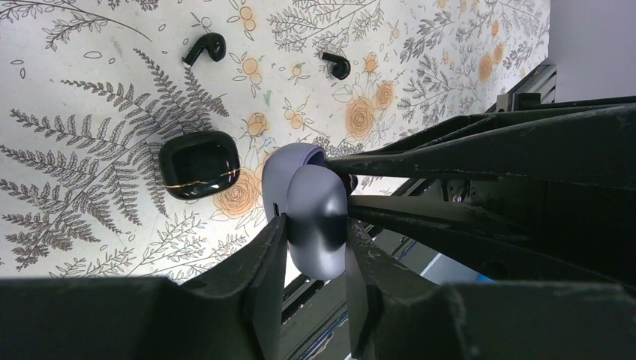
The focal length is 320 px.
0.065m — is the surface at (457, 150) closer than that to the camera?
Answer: no
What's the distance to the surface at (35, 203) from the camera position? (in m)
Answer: about 0.183m
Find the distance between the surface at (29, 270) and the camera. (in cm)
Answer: about 18.8cm
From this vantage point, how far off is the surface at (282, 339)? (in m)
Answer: about 0.329m
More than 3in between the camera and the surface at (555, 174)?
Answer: yes
